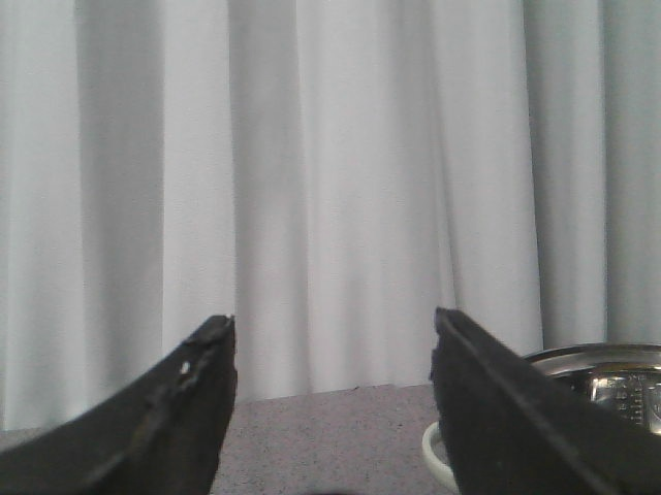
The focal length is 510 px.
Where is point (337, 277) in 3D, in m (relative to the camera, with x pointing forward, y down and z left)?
(0.667, 0.067, -0.008)

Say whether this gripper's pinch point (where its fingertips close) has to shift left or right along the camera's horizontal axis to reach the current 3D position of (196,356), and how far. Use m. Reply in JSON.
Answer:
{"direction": "left", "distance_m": 0.023}

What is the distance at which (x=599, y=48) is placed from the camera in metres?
0.656

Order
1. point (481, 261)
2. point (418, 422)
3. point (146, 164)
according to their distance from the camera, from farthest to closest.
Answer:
point (481, 261), point (146, 164), point (418, 422)

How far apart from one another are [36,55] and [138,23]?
0.119m

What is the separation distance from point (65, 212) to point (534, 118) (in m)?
0.612

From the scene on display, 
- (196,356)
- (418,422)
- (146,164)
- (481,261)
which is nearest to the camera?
(196,356)

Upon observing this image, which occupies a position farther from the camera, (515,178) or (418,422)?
(515,178)

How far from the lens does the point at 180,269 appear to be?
636 mm

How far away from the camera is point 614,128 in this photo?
2.311 ft

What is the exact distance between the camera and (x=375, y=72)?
619 mm

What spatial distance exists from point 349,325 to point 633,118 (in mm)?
479

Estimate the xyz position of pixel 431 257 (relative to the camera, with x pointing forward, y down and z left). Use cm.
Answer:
(65.7, 3.9, -12.9)

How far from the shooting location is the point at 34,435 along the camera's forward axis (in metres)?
0.605

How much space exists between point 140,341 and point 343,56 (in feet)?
1.448

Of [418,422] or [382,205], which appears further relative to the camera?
[382,205]

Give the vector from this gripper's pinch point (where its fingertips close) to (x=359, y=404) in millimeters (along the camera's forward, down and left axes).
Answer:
(511, 185, -36)

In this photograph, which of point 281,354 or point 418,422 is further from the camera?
point 281,354

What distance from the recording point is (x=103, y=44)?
1.955 ft

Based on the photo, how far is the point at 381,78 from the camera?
617 mm

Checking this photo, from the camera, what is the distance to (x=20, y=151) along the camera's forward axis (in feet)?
1.963

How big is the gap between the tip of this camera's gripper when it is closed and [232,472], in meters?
0.452

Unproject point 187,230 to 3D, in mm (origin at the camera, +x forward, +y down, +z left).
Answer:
(628, 4, 177)

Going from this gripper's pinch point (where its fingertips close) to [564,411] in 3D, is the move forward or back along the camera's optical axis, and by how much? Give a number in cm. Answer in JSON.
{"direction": "back", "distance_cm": 4.5}

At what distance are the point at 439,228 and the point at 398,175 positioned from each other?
0.299 ft

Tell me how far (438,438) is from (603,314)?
0.495m

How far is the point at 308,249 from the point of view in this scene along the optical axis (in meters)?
0.681
